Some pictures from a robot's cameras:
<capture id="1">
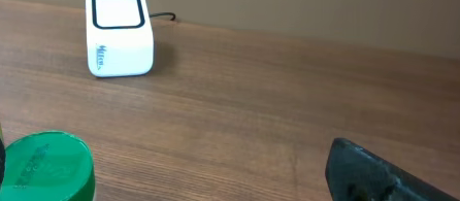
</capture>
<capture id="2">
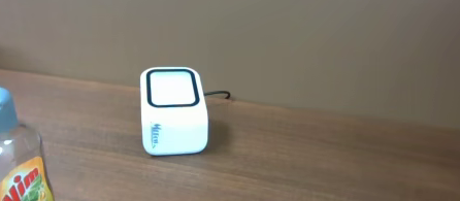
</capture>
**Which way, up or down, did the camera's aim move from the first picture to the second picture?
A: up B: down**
A

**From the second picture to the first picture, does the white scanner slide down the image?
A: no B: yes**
A

